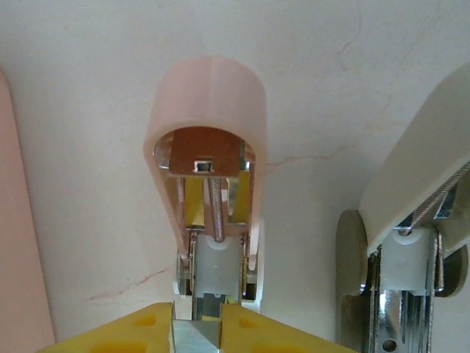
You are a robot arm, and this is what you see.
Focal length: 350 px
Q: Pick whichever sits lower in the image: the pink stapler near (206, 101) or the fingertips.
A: The fingertips.
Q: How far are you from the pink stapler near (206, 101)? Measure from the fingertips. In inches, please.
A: 2.5 in.
